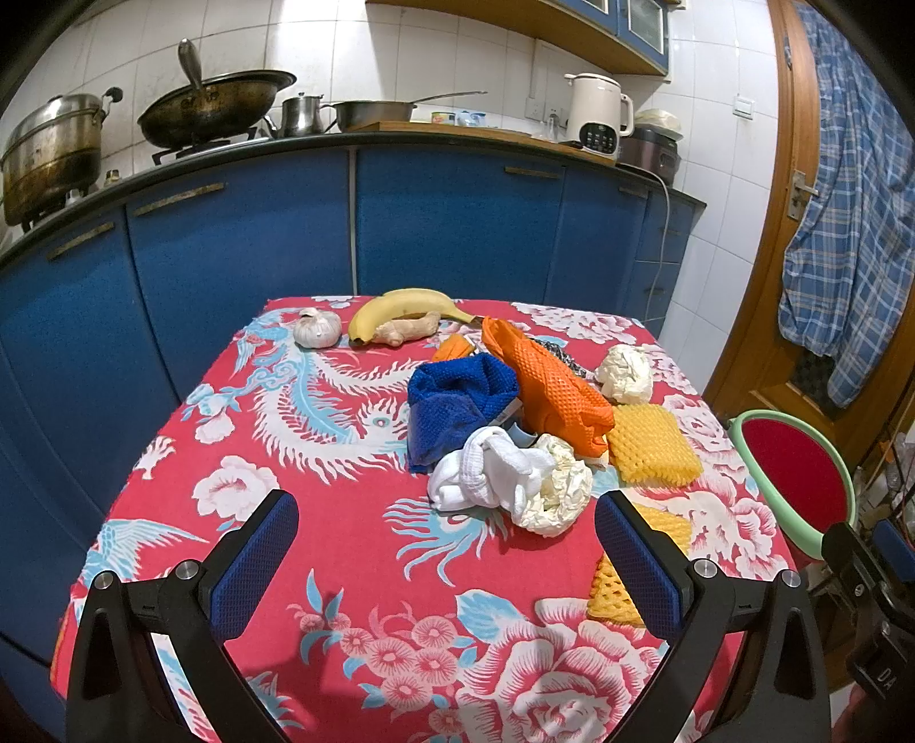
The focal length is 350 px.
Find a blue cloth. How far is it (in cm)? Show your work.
Pixel: (452, 406)
Edge pixels: (408, 433), (498, 359)
Size in the image = sqrt((498 - 408)^2 + (433 - 359)^2) = 117 px
Real size ≈ 7.9 cm
Depth = focal length * real size / size in the image = 350 * 7.9 / 117 = 23.6 cm
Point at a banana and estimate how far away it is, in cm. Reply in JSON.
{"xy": [401, 306], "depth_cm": 41.0}
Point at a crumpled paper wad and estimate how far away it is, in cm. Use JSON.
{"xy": [558, 486], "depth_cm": 18.4}
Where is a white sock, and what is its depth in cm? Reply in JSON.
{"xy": [486, 475], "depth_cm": 19.7}
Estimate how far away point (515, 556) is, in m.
0.193
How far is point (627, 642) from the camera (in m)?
0.143
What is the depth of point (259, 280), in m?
0.503
